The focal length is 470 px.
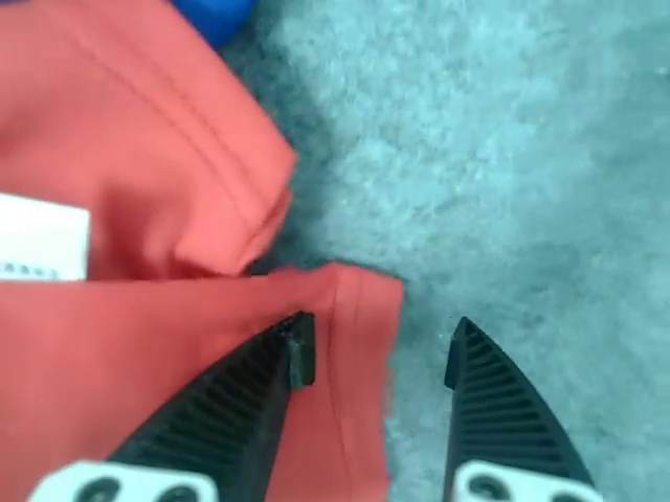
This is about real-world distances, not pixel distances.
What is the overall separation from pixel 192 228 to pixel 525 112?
0.082m

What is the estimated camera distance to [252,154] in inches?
3.72

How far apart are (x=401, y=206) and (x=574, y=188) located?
44 millimetres

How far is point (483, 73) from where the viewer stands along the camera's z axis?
0.112m

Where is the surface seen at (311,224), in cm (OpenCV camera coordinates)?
(-0.9, -0.7, 12.1)

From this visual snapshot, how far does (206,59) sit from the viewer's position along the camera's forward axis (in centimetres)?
8.6

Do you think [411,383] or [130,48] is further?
[411,383]

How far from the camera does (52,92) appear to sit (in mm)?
84

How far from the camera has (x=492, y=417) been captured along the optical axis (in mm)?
90

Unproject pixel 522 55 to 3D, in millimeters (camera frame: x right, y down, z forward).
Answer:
(41, -46, 111)

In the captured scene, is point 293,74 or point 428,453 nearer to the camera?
point 293,74

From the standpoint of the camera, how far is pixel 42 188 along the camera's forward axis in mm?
86

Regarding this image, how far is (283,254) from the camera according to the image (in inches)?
4.85

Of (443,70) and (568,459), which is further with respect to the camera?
(443,70)

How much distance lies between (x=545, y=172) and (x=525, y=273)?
2.7 cm

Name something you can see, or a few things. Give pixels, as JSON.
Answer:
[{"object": "red shirt", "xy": [127, 346]}]

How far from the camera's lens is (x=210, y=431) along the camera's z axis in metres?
0.087

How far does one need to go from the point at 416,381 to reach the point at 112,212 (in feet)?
0.298
